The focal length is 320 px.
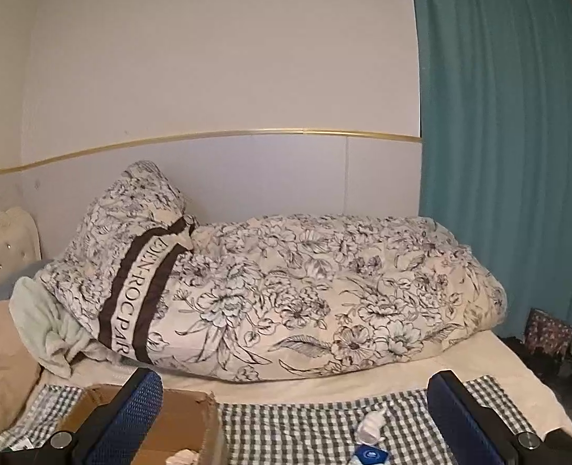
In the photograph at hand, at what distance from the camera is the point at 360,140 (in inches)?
51.69

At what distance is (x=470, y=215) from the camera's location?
4.596 feet

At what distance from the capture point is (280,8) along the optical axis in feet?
3.91

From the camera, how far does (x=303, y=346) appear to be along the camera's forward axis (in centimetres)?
64.7

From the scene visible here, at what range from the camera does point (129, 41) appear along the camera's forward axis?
4.048ft

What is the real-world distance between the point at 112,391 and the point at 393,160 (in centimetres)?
129.6

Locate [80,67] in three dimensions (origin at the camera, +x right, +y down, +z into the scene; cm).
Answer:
(-104.0, -89.2, 125.4)

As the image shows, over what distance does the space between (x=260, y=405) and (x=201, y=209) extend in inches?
38.44

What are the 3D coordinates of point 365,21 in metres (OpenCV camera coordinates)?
(0.339, -0.954, 1.187)

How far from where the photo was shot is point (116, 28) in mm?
1214

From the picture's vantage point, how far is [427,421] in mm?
487

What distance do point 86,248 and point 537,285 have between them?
7.337ft

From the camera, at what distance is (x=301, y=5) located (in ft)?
3.88

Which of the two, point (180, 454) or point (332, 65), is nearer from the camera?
point (180, 454)

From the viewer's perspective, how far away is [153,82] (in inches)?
50.46

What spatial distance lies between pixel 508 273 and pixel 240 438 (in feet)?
5.43

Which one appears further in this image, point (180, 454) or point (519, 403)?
point (519, 403)

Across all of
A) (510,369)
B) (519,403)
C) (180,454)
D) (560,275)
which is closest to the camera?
(180,454)

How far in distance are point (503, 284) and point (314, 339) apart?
4.664 ft

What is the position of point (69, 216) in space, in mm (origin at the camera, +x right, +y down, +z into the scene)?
(-1115, -125, 1408)

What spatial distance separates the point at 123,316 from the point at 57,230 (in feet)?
3.96

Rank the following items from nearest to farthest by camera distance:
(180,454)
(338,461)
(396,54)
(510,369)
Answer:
(180,454) → (338,461) → (510,369) → (396,54)

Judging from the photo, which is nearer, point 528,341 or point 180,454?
point 180,454
